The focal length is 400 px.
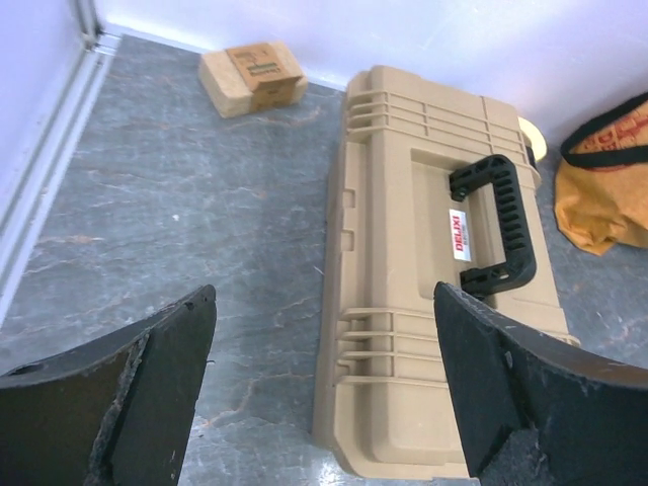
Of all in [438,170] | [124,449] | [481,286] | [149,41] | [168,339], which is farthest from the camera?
[149,41]

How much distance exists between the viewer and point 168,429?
105 mm

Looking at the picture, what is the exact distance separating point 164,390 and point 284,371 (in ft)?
1.346

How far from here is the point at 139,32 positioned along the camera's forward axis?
0.665m

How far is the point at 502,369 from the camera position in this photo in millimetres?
92

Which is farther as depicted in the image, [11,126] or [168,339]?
[11,126]

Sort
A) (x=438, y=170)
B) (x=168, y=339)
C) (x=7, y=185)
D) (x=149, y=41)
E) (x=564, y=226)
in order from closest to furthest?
1. (x=168, y=339)
2. (x=438, y=170)
3. (x=7, y=185)
4. (x=149, y=41)
5. (x=564, y=226)

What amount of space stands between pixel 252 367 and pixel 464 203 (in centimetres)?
31.4

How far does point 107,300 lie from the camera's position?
18.45 inches

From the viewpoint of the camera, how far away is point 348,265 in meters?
0.365

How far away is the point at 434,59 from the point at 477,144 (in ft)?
1.142

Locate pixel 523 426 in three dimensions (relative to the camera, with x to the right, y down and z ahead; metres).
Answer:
(0.040, 0.038, 0.082)

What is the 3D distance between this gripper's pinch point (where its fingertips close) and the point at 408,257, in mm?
220

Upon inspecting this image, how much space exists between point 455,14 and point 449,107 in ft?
0.965

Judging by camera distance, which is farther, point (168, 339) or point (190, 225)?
point (190, 225)

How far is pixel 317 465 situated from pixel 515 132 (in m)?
0.466

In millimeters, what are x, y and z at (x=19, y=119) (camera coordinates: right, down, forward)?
(-402, -161, 508)

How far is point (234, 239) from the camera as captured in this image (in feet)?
1.806

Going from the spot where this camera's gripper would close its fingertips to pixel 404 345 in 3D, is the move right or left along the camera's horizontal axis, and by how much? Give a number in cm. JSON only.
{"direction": "right", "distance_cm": 6.1}

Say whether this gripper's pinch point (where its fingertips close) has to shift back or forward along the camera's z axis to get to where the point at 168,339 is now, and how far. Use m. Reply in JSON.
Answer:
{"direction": "back", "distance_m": 0.044}

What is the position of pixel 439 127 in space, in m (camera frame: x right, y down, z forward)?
(0.124, -0.132, 0.447)

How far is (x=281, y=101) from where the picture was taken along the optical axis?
26.37 inches

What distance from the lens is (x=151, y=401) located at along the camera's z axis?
95mm

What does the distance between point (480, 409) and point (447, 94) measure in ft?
1.465

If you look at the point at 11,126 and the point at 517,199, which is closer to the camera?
the point at 517,199

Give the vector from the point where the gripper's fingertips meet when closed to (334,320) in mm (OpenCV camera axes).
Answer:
(6, 48, 203)

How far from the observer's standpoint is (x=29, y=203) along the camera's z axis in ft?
1.605
